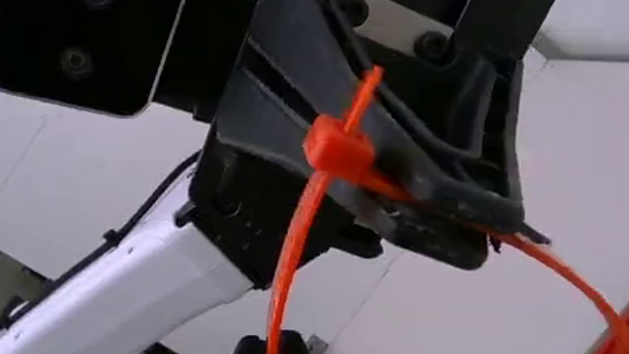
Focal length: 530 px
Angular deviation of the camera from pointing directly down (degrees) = 72
